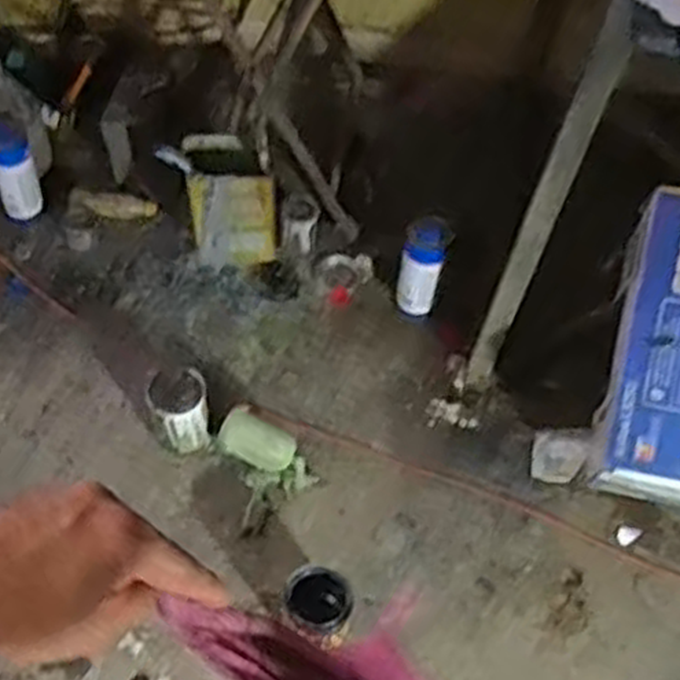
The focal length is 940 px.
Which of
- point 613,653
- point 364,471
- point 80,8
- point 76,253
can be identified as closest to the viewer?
point 613,653

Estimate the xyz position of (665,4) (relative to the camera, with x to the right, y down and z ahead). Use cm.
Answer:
(30.8, -31.5, 97.7)

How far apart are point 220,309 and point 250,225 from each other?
0.563 feet

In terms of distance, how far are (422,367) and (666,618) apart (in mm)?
615

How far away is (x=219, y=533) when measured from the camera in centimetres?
158.0

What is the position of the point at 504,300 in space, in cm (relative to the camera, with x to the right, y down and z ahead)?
(25.8, -5.8, 153.1)

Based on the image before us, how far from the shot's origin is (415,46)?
2.182m

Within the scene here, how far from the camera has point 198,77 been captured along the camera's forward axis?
7.060ft

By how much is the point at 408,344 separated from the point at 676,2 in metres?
0.934

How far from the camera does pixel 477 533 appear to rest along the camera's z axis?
1597mm

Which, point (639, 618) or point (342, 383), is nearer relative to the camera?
point (639, 618)

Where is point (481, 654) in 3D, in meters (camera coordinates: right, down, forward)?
(0.228, 0.506, 1.476)

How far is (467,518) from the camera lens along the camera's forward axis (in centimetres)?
161.5

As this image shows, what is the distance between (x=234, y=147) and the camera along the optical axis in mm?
1857

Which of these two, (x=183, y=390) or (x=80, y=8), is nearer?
(x=183, y=390)

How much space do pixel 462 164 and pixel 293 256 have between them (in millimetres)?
589

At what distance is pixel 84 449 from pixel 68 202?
577 mm

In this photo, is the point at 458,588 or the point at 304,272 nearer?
the point at 458,588

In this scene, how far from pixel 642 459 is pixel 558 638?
346 mm

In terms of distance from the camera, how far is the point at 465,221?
2346 mm

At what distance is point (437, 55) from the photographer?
7.197ft

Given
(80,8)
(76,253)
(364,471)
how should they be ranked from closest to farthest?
1. (364,471)
2. (76,253)
3. (80,8)

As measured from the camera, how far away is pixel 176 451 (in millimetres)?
1659
